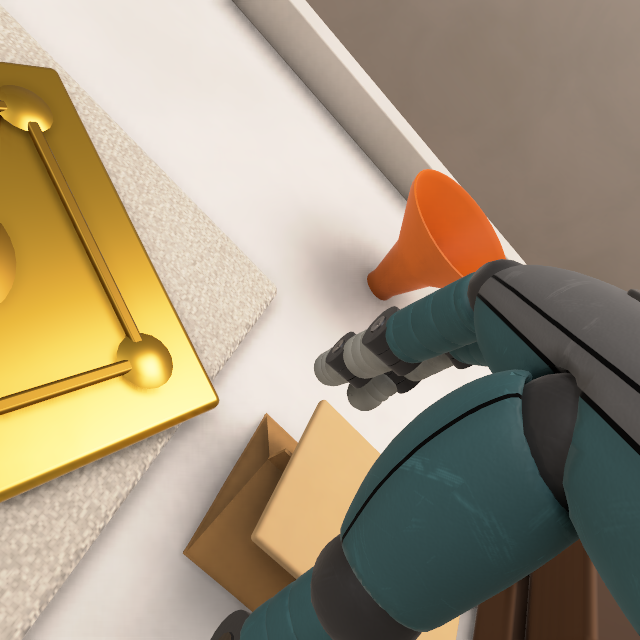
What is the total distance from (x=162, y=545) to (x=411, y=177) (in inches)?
17.46

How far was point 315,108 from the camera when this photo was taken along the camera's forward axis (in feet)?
1.898

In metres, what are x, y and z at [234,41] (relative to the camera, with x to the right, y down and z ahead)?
(-0.078, -0.253, 0.533)

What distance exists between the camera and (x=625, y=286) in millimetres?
2101

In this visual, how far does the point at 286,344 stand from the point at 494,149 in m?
1.799

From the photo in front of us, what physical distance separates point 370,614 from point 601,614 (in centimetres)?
35.3

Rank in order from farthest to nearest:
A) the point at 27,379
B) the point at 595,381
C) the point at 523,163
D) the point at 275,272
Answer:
the point at 523,163 > the point at 275,272 > the point at 27,379 > the point at 595,381

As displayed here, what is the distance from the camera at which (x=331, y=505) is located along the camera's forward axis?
28.8cm

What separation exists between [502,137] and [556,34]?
0.335 metres

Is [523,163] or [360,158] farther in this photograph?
[523,163]

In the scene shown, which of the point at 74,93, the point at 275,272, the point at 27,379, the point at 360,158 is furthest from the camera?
the point at 360,158

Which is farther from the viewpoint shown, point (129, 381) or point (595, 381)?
point (129, 381)

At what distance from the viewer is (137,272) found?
31.4cm

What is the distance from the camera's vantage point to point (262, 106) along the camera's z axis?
1.691 ft

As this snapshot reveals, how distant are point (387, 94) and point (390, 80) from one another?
0.154 ft

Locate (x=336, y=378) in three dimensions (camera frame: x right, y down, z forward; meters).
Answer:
(0.005, 0.017, 0.174)

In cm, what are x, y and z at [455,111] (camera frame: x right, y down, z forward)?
(45.2, -69.6, 195.6)

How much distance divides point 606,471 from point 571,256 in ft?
7.331

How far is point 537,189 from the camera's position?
2.011 metres

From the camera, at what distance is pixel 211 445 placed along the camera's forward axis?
1.065ft

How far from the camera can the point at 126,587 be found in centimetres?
26.2

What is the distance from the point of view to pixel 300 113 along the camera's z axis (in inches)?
21.82

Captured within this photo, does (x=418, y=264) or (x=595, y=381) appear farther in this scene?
(x=418, y=264)
